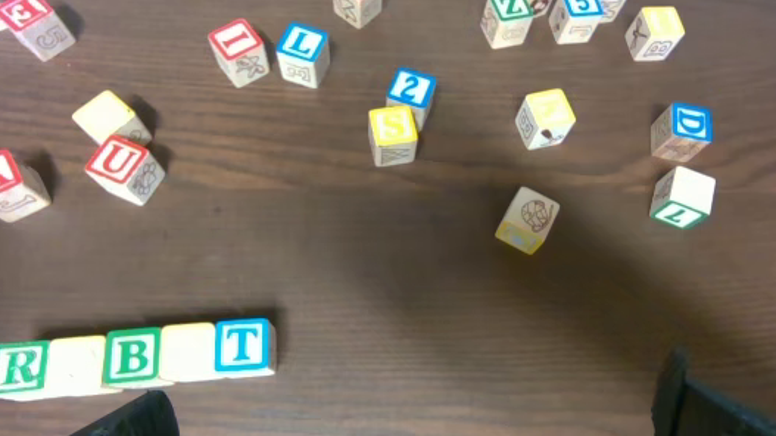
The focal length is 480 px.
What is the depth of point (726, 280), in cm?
35.2
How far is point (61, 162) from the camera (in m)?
0.334
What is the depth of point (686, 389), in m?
0.088
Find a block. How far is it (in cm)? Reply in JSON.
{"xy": [8, 193], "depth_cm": 29.4}
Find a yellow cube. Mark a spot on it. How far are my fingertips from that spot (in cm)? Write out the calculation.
Where the fingertips would meet: pixel (409, 433), depth ≈ 9.5 cm
Yellow cube: pixel (106, 118), depth ≈ 31.4 cm
Ahead = object depth − fingertip depth = 31.4 − 9.5 = 21.9 cm
Right of the fingertips ≈ -20.2 cm
Down from the fingertips ≈ -12.7 cm
Distance = √(ahead² + right² + down²) = √(21.9² + (-20.2)² + (-12.7)²) = 32.4 cm
